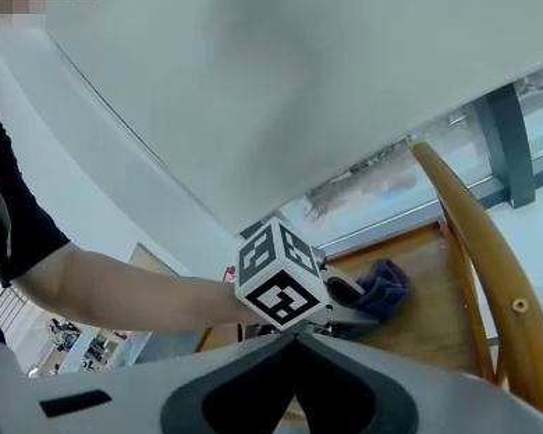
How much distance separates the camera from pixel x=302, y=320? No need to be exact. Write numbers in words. Twenty centimetres
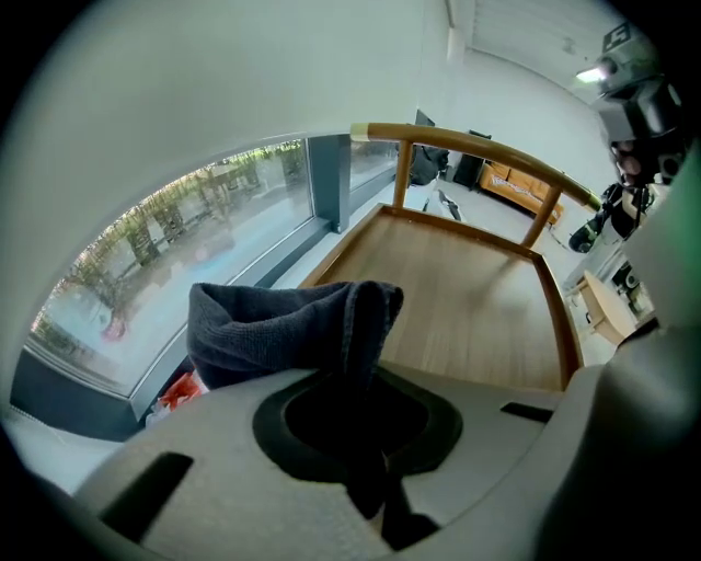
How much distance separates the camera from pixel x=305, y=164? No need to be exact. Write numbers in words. Fifty-one centimetres
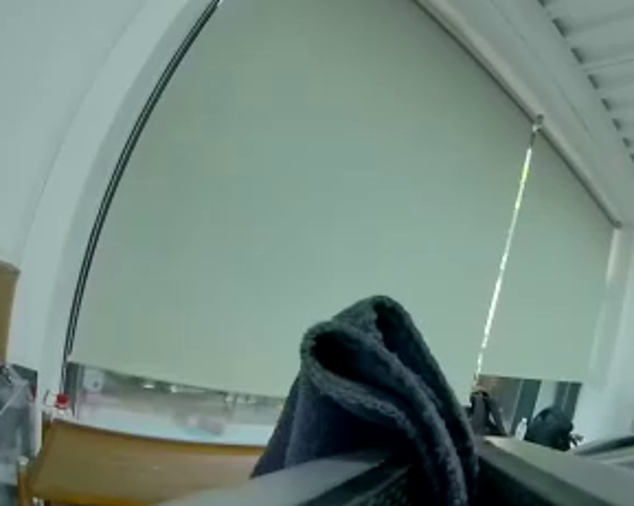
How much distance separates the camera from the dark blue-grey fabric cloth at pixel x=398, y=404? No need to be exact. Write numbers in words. Nine centimetres
